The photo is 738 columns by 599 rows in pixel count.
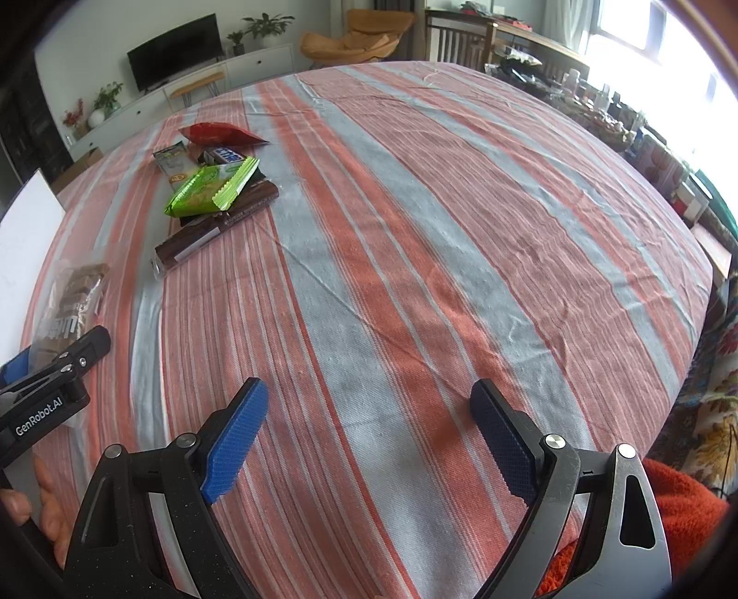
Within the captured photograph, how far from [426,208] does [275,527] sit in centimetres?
19.7

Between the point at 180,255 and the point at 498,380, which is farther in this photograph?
the point at 180,255

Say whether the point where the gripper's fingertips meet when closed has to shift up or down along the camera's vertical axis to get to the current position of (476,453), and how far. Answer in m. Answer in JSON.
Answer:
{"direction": "down", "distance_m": 0.026}

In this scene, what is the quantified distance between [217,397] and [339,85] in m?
0.453

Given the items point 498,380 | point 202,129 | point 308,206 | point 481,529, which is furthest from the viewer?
point 202,129

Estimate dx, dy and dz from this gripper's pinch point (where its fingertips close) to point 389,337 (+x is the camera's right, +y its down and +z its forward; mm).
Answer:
(10, -22, 2)

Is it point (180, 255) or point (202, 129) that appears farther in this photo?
point (202, 129)

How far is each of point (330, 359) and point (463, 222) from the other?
0.395ft

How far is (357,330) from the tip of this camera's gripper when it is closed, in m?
0.026

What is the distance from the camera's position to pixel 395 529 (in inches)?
3.42

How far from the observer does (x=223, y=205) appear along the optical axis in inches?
6.03

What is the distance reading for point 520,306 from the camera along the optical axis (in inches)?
5.47

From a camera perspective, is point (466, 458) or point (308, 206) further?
point (308, 206)

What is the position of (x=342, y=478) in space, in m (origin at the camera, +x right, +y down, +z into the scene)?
(-0.009, 0.070, 0.099)

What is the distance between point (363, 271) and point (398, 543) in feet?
0.436

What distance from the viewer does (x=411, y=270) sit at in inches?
5.99

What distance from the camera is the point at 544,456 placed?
6.1 cm

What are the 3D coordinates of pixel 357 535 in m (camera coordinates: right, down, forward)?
(-0.003, 0.091, 0.086)

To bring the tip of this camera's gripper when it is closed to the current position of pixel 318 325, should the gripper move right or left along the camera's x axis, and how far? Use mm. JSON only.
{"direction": "left", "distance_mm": 23}

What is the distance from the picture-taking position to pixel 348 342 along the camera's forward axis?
0.131m

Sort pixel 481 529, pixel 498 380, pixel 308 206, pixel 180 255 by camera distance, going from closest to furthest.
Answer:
1. pixel 481 529
2. pixel 498 380
3. pixel 180 255
4. pixel 308 206

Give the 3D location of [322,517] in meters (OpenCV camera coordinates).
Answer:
(-0.017, 0.085, 0.090)

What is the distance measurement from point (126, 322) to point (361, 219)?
171 millimetres

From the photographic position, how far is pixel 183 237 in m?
0.153

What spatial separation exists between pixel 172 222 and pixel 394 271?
18.2cm

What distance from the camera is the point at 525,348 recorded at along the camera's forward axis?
0.413 feet

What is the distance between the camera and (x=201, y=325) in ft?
0.449
